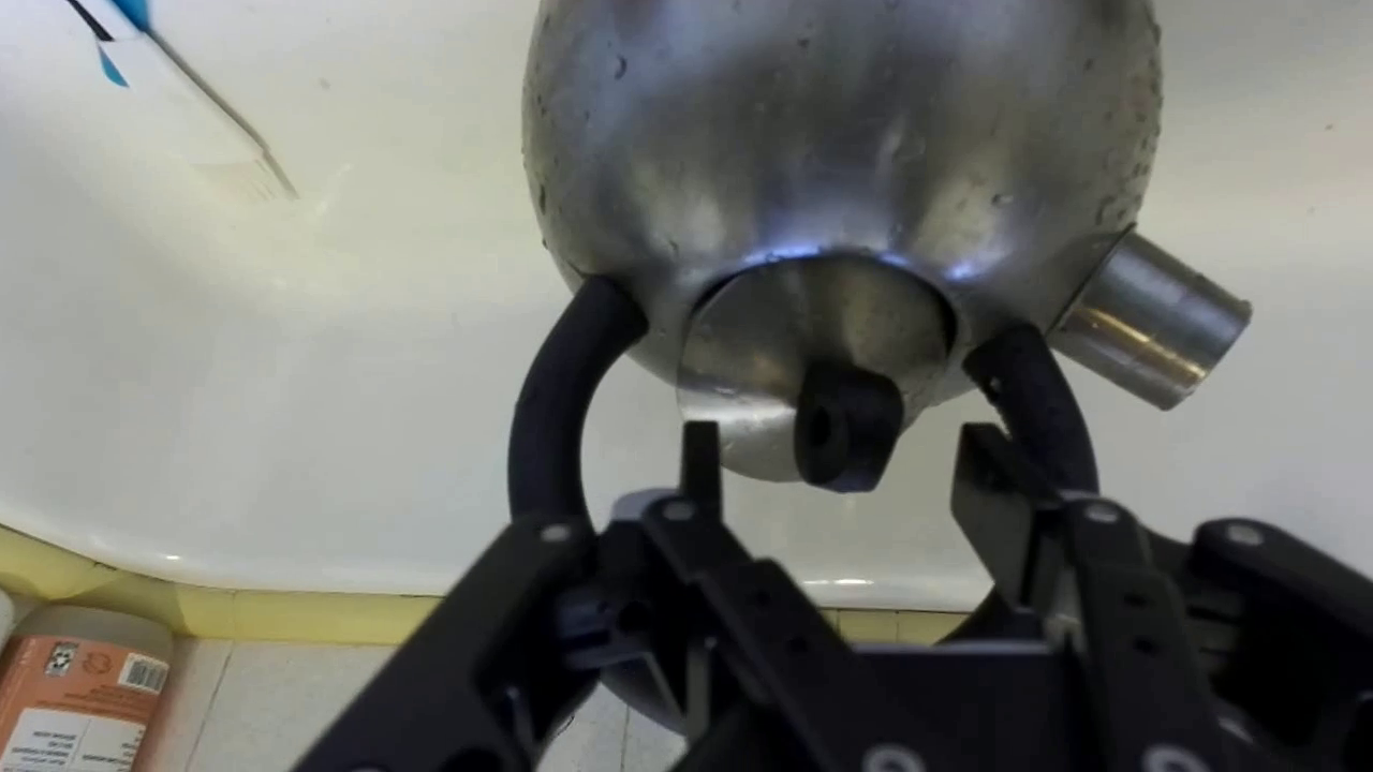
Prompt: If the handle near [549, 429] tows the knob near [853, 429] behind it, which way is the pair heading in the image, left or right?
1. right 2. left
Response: 2

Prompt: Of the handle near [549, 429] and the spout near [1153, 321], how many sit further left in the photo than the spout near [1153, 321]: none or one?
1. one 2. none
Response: 1

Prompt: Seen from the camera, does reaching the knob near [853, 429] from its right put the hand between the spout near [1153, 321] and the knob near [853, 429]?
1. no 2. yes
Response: 2

